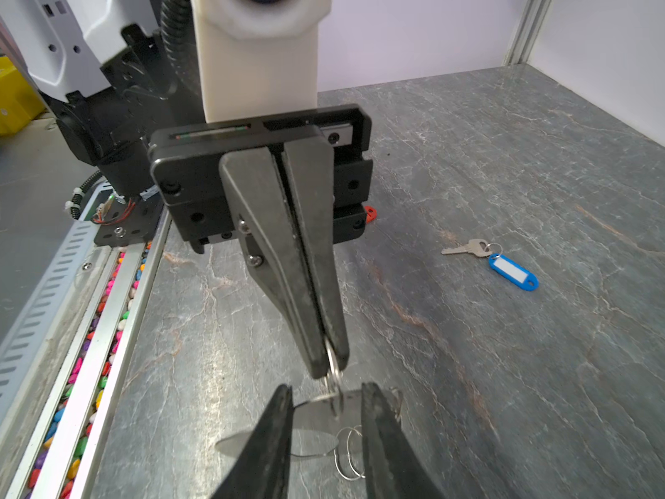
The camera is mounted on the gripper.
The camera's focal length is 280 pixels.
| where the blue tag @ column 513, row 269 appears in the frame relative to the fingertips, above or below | Above |
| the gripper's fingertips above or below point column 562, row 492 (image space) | Above |
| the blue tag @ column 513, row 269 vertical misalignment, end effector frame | Down 7 cm |
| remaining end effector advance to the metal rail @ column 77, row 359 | 13 cm |
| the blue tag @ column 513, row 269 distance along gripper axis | 18 cm |
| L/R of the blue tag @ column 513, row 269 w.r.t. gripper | Right |
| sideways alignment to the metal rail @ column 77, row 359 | Left 24 cm |
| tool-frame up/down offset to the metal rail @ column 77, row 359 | Down 13 cm |
